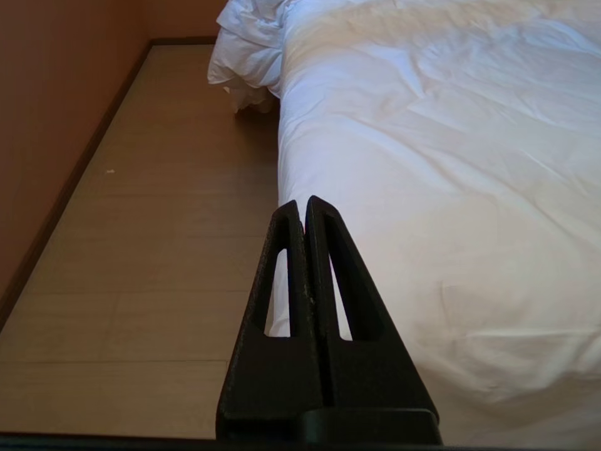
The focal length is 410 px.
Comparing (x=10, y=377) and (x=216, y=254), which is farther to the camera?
(x=216, y=254)

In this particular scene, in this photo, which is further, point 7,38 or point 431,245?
point 7,38

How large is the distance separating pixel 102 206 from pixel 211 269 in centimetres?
48.8

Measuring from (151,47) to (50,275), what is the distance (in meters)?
1.667

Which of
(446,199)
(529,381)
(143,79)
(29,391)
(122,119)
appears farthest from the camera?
(143,79)

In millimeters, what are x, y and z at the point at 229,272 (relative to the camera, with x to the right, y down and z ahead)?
(-204, 131, 1127)

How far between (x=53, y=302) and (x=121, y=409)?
1.262ft

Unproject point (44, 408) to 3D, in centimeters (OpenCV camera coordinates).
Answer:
(-56.9, 40.7, 83.6)

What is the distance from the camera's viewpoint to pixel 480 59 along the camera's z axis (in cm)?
72.4

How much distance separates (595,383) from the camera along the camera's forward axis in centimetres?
37.3

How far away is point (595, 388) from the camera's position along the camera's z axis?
1.233 ft

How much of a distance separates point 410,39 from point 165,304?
0.836 m

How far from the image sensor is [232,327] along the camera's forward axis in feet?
3.315

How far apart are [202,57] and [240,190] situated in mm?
1163

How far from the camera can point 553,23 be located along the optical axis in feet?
2.870

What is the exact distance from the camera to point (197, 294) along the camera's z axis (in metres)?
1.067

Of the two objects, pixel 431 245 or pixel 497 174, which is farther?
pixel 497 174

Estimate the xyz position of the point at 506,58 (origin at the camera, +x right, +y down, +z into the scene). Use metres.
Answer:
(0.355, -0.290, 0.732)

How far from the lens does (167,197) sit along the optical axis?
134.6 centimetres

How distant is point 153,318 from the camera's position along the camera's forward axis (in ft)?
3.305

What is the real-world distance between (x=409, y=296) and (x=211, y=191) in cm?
109.5

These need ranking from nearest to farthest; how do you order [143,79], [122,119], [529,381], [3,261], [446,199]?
[529,381] < [446,199] < [3,261] < [122,119] < [143,79]

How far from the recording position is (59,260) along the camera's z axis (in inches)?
44.63
